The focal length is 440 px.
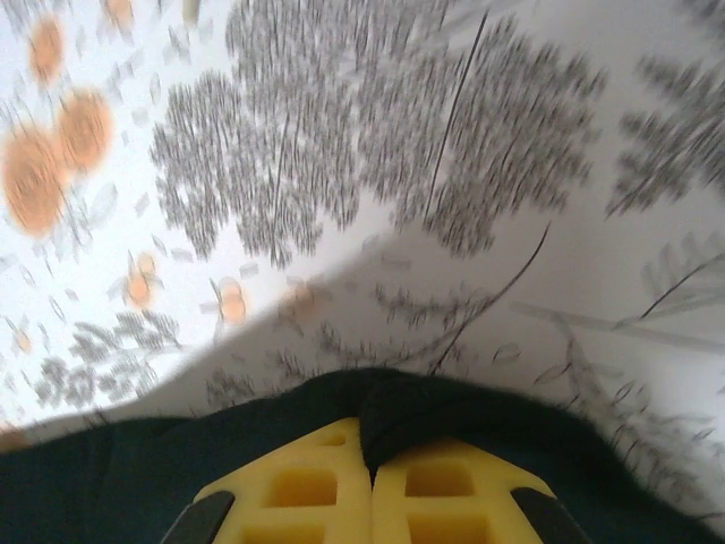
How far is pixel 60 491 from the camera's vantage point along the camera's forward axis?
7.66 inches

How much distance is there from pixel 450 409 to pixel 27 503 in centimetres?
21.9

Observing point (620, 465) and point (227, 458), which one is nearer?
point (620, 465)

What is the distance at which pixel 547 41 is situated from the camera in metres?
0.103

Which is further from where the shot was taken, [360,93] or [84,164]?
[84,164]

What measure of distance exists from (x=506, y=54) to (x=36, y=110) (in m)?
0.193

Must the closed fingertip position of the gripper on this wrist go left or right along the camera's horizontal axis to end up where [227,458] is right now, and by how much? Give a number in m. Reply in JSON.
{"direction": "left", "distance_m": 0.049}

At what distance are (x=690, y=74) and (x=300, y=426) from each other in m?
0.133

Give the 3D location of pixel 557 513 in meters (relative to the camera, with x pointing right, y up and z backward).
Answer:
(0.025, -0.031, -0.056)

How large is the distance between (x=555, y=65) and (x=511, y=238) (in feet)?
0.138

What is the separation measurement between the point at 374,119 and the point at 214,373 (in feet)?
0.345

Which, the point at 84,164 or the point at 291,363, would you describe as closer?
the point at 291,363

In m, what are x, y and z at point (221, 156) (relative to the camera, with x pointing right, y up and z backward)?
(-0.048, 0.038, -0.148)

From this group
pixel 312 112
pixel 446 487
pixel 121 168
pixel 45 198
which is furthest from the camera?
pixel 45 198

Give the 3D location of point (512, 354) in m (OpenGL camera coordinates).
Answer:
(0.039, -0.022, -0.116)

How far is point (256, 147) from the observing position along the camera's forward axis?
5.58 inches

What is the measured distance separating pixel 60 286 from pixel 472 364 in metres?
0.181

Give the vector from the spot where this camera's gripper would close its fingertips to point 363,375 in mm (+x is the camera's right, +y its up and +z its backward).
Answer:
(-2, 4, -40)

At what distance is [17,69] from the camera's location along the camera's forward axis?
0.188 m

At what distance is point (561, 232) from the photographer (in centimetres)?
10.7

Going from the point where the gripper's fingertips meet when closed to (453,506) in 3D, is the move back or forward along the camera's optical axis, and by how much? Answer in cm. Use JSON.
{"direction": "back", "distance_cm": 3.4}

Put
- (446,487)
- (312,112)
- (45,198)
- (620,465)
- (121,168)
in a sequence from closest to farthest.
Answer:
(446,487) → (620,465) → (312,112) → (121,168) → (45,198)

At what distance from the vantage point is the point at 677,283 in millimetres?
98

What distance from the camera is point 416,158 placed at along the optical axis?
0.120m

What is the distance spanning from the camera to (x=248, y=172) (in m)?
0.144

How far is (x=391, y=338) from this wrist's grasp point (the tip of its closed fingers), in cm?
4.1

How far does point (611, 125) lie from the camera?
10.0cm
